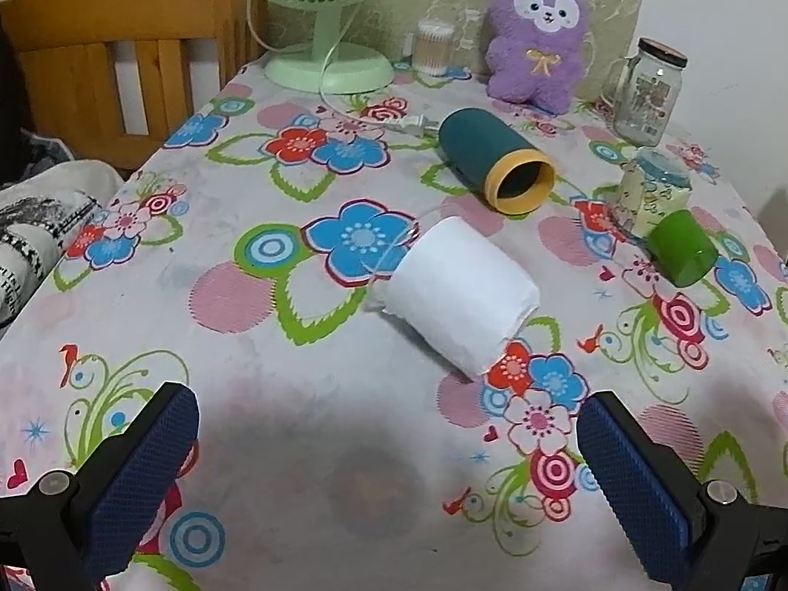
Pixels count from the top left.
Given the purple plush toy, is the white paper-wrapped cup at (464, 292) down or up from it in the picture?
Answer: down
Relative to the purple plush toy, which way is the green cup at (683, 248) in the photo: right or left?
Answer: right
To end up at the purple plush toy, does the green cup at (683, 248) have to move farther from the camera or closer to it?
Answer: farther
relative to the green cup at (683, 248), is the cotton-swab box at (434, 47) left or right in the picture?
Answer: left
The green cup at (683, 248) is fixed. To meet it, should the cotton-swab box at (434, 47) go farther from the camera or closer to the camera? Reply with one of those two words.
Answer: closer
To get to the white paper-wrapped cup at (464, 292), must the green cup at (683, 248) move right or left in the picture?
Answer: left
Looking at this image, is the white paper-wrapped cup at (464, 292) narrow enough for a gripper whose fingers open to 2 in?
Answer: no
is the green cup at (683, 248) down or up from the cotton-swab box at (434, 47) in the photo? one word answer
Answer: down
